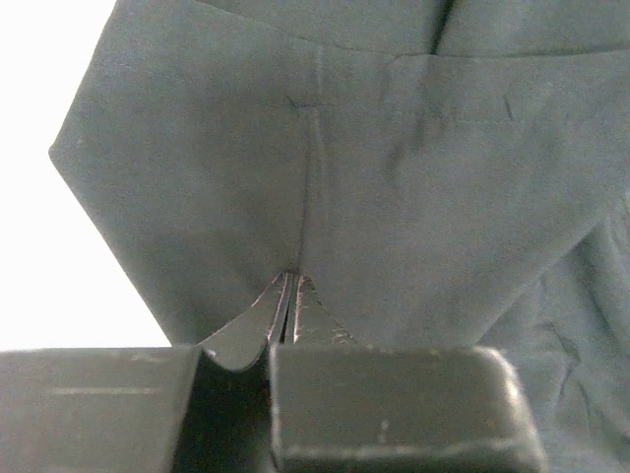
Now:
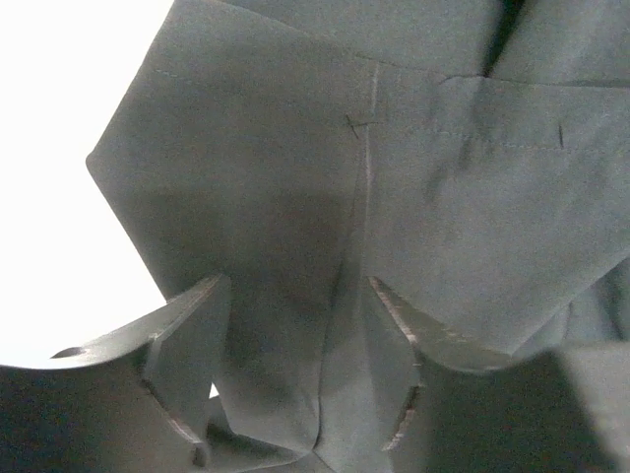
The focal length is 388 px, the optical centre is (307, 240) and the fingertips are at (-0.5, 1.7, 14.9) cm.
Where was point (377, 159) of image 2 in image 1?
[329, 140]
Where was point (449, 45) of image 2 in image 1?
[396, 24]
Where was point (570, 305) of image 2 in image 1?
[543, 279]
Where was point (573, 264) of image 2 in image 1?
[537, 239]
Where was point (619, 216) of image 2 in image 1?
[578, 188]
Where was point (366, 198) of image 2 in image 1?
[321, 180]
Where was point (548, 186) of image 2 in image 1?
[504, 161]
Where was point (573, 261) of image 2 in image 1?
[537, 236]
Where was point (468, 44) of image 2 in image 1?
[414, 23]
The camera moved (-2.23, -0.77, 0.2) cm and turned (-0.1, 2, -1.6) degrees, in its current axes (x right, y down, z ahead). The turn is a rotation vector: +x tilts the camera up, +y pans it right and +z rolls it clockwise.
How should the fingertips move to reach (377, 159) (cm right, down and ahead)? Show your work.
Same point in image 1: (329, 140)
Lens distortion: small
Without the rotation = (329, 140) rotated by (0.1, -2, 1.6) degrees = (318, 140)
Disparity in x = 318 - 377 = -59 px
Pixels from centre = 318 - 307 = 11 px
Depth = (focal length * move right - pixels from centre * move ahead) / disparity = (388 * (-2.23) - 11 * 0.2) / (-59) = (-865.24 - 2.2) / (-59) = -867.44 / (-59) = 14.7 cm
Right of the camera = (x - centre x) * depth / focal length = (377 - 307) * 14.7 / 388 = 2.7 cm
Down from the camera = (y - centre y) * depth / focal length = (159 - 240) * 14.7 / 388 = -3.1 cm
From the fingertips = (right, down, depth) - fingertips = (2.7, -3.1, 14.7) - (-0.5, 1.7, 14.9) = (3.2, -4.8, -0.2) cm
Between the fingers? no
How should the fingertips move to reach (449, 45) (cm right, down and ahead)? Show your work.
Same point in image 1: (396, 24)
Lens distortion: small
Without the rotation = (396, 24) rotated by (0.1, -2, 1.6) degrees = (388, 27)
Disparity in x = 388 - 449 = -61 px
Pixels from centre = 388 - 307 = 81 px
Depth = (focal length * move right - pixels from centre * move ahead) / disparity = (388 * (-2.23) - 81 * 0.2) / (-61) = (-865.24 - 16.2) / (-61) = -881.44 / (-61) = 14.4 cm
Right of the camera = (x - centre x) * depth / focal length = (449 - 307) * 14.4 / 388 = 5.3 cm
Down from the camera = (y - centre y) * depth / focal length = (45 - 240) * 14.4 / 388 = -7.2 cm
From the fingertips = (right, down, depth) - fingertips = (5.3, -7.2, 14.4) - (-0.5, 1.7, 14.9) = (5.8, -8.9, -0.5) cm
Between the fingers? no
